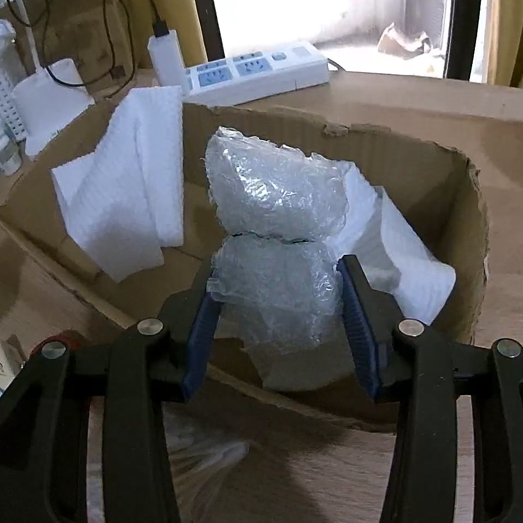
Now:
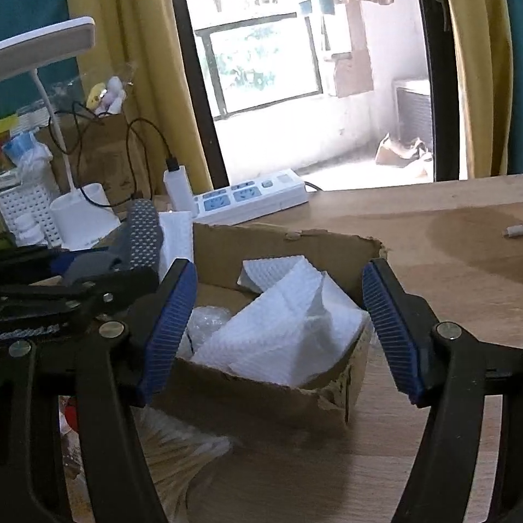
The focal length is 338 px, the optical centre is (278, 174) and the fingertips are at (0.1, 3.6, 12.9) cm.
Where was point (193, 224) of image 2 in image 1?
[184, 105]
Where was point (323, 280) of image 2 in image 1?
[380, 201]
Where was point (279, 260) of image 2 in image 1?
[318, 167]
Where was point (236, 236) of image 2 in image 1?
[246, 124]
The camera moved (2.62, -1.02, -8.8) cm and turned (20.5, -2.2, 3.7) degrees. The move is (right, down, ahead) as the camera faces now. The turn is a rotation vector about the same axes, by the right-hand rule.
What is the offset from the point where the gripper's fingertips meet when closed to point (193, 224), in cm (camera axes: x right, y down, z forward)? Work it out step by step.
Same point in image 1: (184, 105)
Lens distortion: too large to triangulate
Depth ≈ 29.7 cm
Right of the camera ≈ -7.7 cm
Down from the camera ≈ 4.5 cm
Offset = (right, down, depth) - fingertips = (-7.7, 4.5, 29.7) - (0.1, 3.6, 12.9) = (-7.8, 0.9, 16.8) cm
Would closing now pinch that exact spot? no
